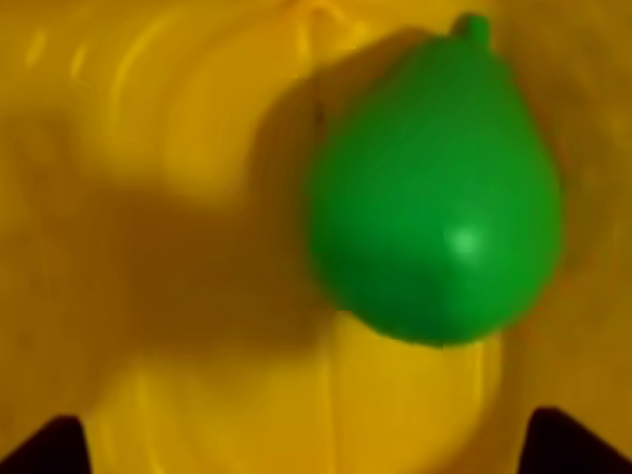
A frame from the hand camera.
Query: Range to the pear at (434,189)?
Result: Maybe 14.1 centimetres.
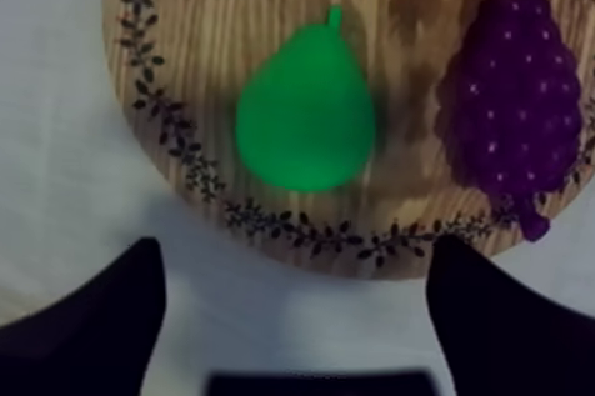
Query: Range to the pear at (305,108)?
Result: Maybe 21.9 centimetres.
